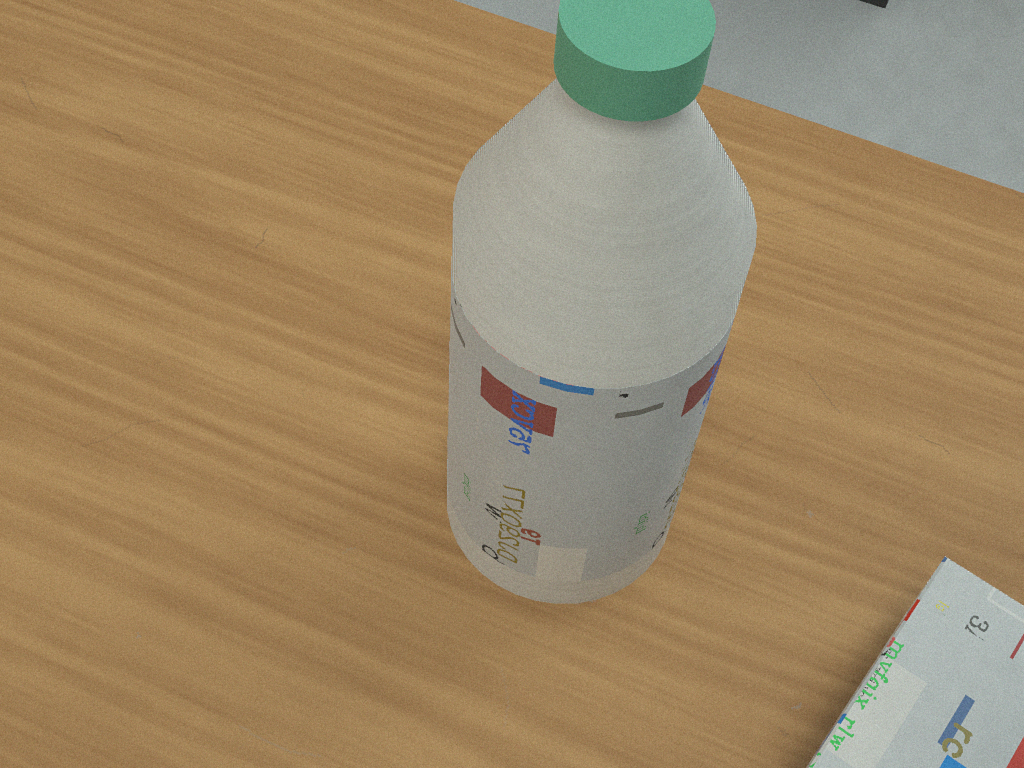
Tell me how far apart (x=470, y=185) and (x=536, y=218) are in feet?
0.085

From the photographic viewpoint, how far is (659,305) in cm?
29.1

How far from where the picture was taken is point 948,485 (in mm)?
432

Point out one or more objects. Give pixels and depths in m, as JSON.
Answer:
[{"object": "bottle", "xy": [591, 304], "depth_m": 0.289}]

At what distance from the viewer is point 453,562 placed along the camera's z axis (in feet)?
1.341

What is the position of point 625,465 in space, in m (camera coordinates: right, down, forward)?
(0.028, 0.020, 0.339)

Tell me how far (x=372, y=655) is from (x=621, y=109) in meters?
0.191

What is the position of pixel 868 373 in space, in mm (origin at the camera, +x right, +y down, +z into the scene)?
(117, -3, 454)

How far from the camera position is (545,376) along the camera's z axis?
0.309m

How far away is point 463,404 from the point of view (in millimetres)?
348

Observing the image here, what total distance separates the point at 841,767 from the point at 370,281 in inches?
8.65

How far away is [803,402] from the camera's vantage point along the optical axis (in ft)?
1.464

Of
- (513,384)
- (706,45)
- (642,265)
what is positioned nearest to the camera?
(706,45)

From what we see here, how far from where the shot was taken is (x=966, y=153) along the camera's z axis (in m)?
1.692

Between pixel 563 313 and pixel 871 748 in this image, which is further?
pixel 871 748

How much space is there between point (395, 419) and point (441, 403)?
0.62 inches

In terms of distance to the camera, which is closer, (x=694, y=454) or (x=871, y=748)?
(x=871, y=748)

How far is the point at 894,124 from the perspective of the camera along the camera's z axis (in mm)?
1713
